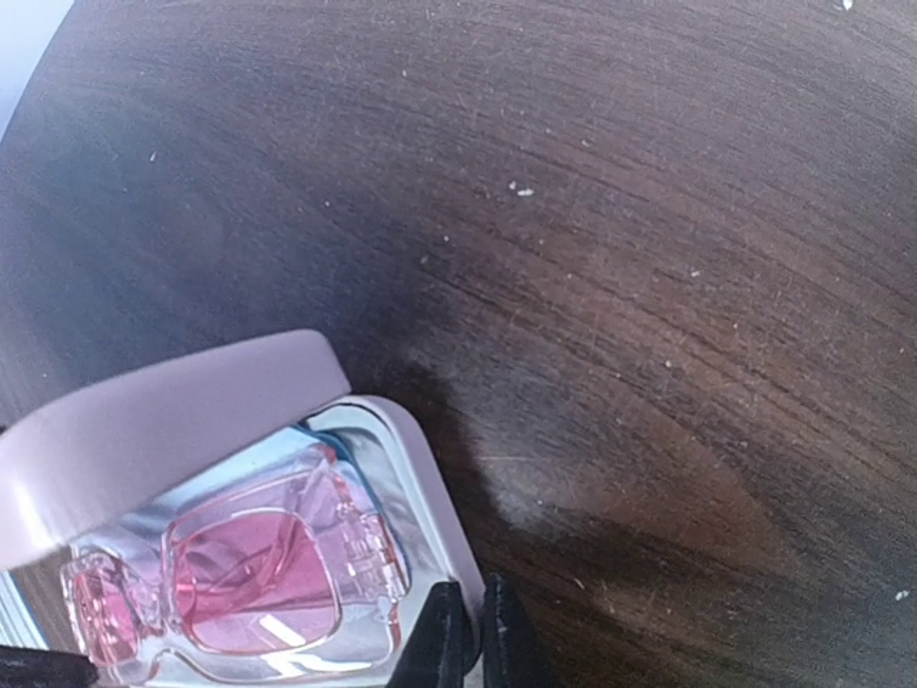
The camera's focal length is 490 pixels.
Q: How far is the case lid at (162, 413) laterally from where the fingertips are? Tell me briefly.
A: Close to 0.048 m to the left.
